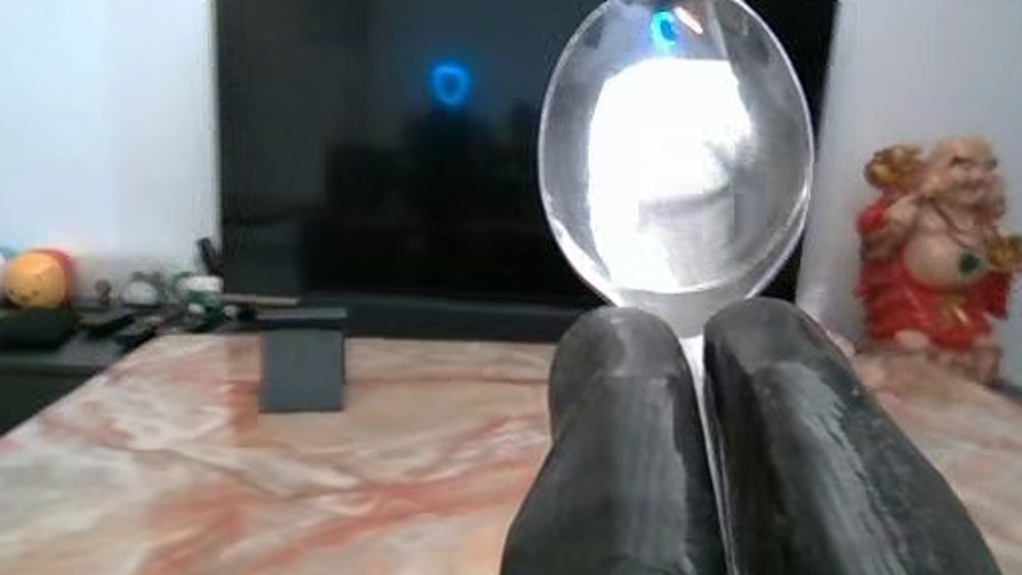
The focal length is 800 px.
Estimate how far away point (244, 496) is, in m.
0.493
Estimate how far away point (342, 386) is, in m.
0.654
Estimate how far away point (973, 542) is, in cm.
6.4
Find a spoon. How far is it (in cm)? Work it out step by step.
Pixel: (679, 146)
Opposite edges: (568, 45), (785, 262)
Apparent span = √((785 − 568)² + (262 − 45)²) = 307 px
Physical span ≈ 4.7 cm
Depth = focal length × physical span / apparent span = 800 × 4.7 / 307 = 12.2 cm
